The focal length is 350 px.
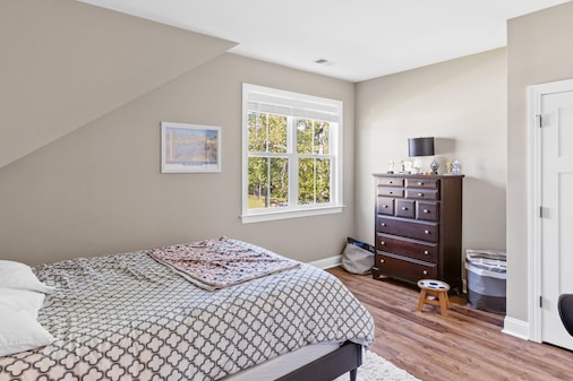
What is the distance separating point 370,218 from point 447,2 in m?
2.96

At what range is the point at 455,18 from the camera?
2822mm

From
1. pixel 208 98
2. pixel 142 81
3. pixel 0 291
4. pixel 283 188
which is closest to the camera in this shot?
pixel 0 291

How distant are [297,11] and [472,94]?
7.40ft

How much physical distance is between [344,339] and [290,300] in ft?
1.42

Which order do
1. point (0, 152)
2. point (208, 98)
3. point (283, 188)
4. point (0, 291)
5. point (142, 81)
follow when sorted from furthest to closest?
point (283, 188), point (208, 98), point (142, 81), point (0, 152), point (0, 291)

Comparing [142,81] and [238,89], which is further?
[238,89]

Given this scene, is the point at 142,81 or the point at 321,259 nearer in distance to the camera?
the point at 142,81

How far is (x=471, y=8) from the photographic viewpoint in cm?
264

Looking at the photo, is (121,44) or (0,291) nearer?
(0,291)

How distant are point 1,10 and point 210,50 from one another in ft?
4.89

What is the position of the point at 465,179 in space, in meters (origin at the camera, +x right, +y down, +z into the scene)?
(1.99, -0.13, 3.92)

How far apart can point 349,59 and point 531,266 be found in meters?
2.63

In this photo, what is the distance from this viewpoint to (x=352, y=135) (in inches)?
198

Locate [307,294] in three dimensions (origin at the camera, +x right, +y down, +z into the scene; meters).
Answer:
(0.12, 0.60, 2.11)

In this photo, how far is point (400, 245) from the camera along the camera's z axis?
403 cm

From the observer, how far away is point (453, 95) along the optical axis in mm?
3948

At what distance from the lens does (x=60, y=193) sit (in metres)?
2.85

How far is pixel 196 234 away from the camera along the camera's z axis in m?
3.62

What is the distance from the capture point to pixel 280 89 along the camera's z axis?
4.17 metres

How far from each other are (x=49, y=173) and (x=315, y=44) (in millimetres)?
2604

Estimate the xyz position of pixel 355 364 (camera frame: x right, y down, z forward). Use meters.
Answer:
(0.42, 1.06, 2.23)

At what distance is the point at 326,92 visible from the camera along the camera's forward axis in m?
4.67
